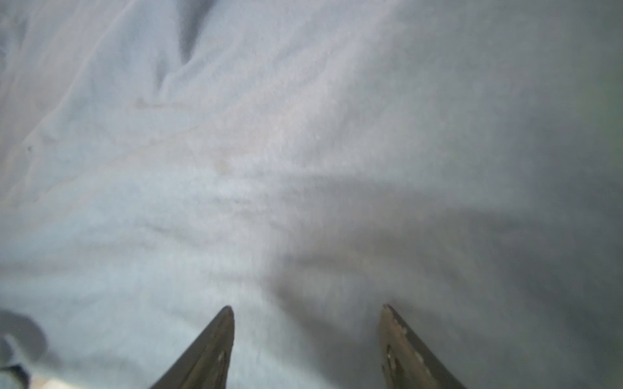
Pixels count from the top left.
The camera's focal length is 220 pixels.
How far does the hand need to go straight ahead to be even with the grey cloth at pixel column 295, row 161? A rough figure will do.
5 centimetres.
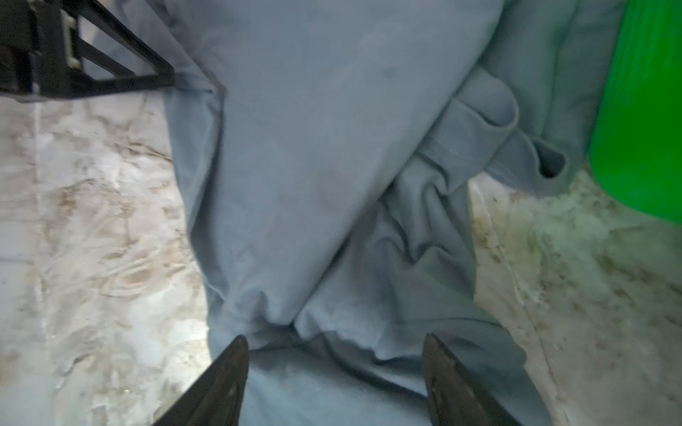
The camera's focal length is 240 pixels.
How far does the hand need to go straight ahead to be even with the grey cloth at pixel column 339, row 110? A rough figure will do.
14 centimetres.
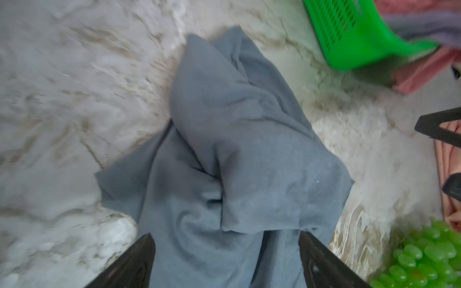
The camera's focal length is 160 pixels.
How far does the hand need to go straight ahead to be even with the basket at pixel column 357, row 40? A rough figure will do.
20 centimetres.
